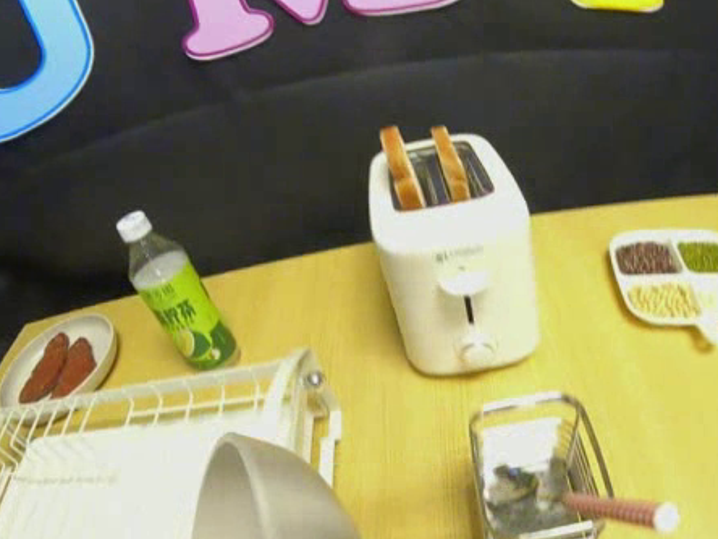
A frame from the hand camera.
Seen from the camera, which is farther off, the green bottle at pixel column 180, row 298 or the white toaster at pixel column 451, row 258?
green bottle
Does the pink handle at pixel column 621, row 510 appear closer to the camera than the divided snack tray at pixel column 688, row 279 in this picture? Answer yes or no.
Yes
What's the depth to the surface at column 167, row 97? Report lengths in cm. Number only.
61.8
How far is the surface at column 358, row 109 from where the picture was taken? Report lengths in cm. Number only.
65.1
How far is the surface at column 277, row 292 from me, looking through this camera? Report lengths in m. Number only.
0.629
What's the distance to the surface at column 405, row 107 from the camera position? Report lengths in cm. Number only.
65.4
